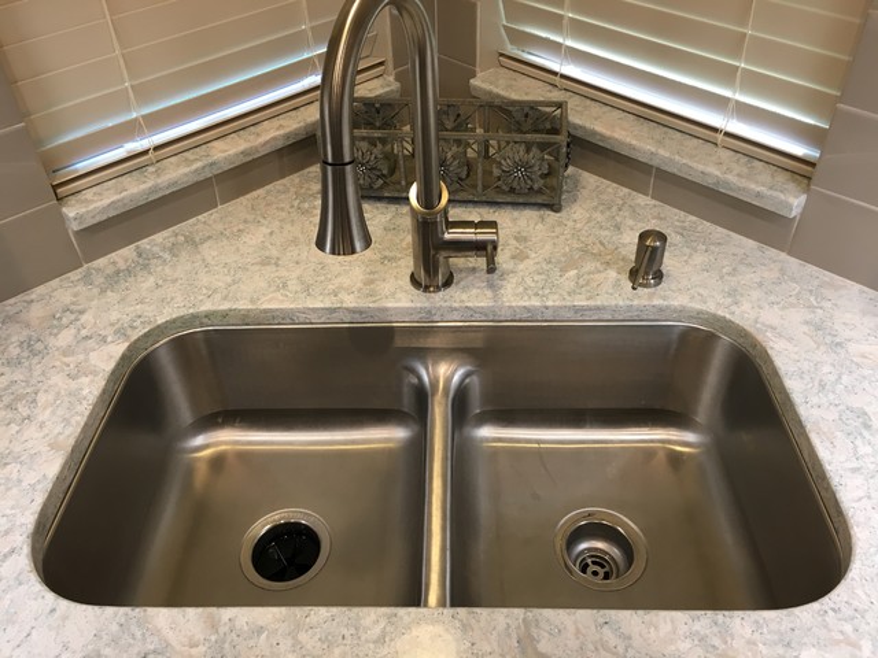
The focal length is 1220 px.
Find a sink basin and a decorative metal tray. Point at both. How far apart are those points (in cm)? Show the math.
Sink basin: at (446, 476), depth ≈ 136.5 cm
Decorative metal tray: at (467, 148), depth ≈ 156.4 cm
Difference across the image ≈ 39.7 cm
Depth difference = 156.4 - 136.5 = 19.9 cm
Straight-line distance = sqrt(difference across the image^2 + depth difference^2) = sqrt(39.7^2 + 19.9^2) = 44.4 cm
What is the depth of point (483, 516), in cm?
144.5
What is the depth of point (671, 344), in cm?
146.6
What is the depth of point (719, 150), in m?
1.53
